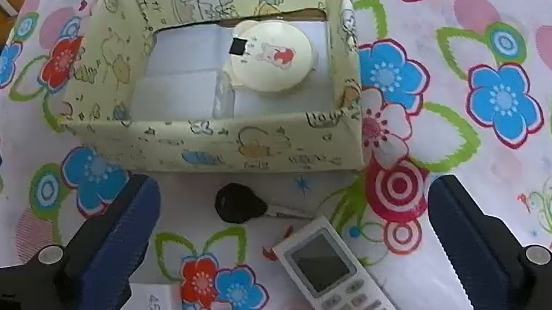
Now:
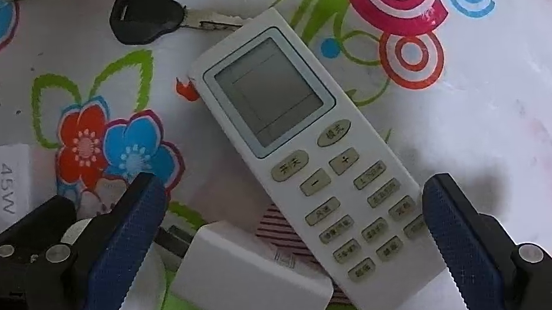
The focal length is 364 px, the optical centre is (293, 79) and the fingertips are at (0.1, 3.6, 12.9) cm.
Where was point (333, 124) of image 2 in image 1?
[354, 282]
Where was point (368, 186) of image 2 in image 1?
out of view
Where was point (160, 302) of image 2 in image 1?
out of view
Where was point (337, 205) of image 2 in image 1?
out of view
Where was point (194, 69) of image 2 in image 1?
[278, 249]
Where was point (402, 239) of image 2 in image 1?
out of view
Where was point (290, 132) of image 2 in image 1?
[332, 285]
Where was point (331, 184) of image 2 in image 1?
out of view
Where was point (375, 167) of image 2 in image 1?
[375, 303]
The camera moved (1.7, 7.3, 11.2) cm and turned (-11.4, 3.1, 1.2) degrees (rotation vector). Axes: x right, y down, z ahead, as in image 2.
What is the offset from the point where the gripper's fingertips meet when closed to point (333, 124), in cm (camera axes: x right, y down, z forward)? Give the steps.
Match in image 1: (354, 282)
Lens distortion: too large to triangulate
Depth by eye ≈ 12.6 cm
Right of the camera = (x - centre x) * depth / focal length = (333 - 293) * 12.6 / 364 = 1.4 cm
Down from the camera = (y - centre y) * depth / focal length = (124 - 79) * 12.6 / 364 = 1.6 cm
From the fingertips = (right, down, depth) - fingertips = (1.4, 1.6, 12.6) - (0.1, 3.6, 12.9) = (1.3, -2.0, -0.3) cm
Would the fingertips close on that exact spot? no
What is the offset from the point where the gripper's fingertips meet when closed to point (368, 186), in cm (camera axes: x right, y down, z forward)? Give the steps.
Match in image 1: out of view, so can't triangulate
Depth by eye ≈ 11.8 cm
Right of the camera ≈ 2.6 cm
Down from the camera ≈ 3.6 cm
From the fingertips = (right, down, depth) - fingertips = (2.6, 3.6, 11.8) - (0.1, 3.6, 12.9) = (2.5, 0.0, -1.1) cm
Would the fingertips close on that exact spot? maybe
